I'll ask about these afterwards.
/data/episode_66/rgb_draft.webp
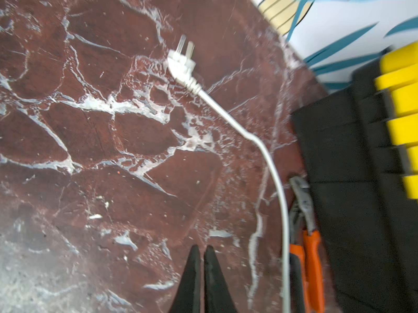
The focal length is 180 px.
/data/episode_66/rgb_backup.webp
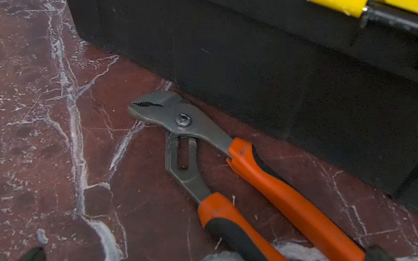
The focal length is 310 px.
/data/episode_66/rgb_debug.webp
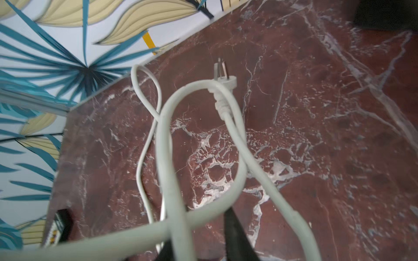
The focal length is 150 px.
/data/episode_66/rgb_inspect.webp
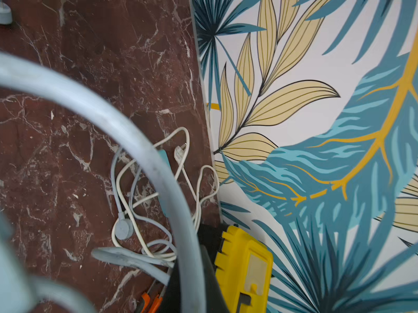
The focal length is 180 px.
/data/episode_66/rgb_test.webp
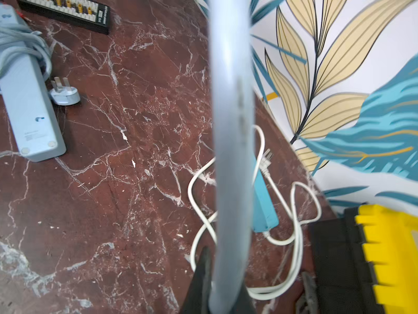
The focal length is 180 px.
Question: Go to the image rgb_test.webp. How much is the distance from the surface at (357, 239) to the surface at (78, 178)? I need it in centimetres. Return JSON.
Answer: {"estimate_cm": 47.7}

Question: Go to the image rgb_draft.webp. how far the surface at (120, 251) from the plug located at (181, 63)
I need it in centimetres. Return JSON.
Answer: {"estimate_cm": 22.4}

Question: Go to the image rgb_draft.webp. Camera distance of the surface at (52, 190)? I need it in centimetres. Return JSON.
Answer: {"estimate_cm": 16.1}

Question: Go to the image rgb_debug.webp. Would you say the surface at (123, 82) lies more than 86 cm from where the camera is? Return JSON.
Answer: {"estimate": false}

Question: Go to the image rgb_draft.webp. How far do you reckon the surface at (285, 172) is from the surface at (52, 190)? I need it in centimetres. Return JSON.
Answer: {"estimate_cm": 30.5}

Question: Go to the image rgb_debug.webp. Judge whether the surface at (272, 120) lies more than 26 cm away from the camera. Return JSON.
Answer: {"estimate": false}

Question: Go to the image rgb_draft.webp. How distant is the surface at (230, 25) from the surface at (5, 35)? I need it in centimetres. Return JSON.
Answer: {"estimate_cm": 27.8}

